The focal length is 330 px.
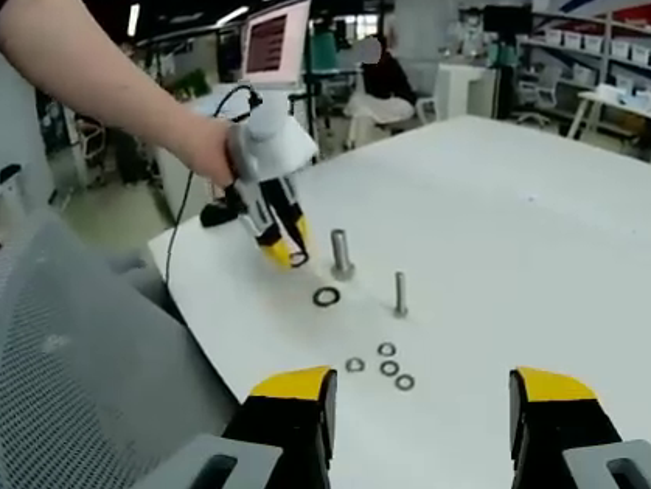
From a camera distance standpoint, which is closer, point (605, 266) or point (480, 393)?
point (480, 393)

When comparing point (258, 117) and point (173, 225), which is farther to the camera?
point (173, 225)

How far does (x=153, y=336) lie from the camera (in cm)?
34.1

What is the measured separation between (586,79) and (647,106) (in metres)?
2.123

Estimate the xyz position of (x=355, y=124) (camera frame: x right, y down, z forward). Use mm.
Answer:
(202, -920, 2420)

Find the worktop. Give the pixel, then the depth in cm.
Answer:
(636,260), 33.8 cm

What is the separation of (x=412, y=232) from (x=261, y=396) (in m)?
0.441

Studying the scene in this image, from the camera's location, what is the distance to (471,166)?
0.695 metres

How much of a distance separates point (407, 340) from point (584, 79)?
508.8 cm

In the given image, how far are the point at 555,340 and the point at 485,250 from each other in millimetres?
183

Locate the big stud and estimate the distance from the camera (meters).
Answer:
(341, 255), 0.415 meters

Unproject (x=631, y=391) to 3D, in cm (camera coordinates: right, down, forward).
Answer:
(28.7, 16.0, 19.4)

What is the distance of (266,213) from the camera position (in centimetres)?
37.3

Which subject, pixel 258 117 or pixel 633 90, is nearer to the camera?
pixel 258 117

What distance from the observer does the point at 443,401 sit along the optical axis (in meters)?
0.262

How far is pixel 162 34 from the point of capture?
4334 mm

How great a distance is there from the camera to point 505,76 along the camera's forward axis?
3.166 m

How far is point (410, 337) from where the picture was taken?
0.333 metres

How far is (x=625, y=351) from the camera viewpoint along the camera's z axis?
0.764ft
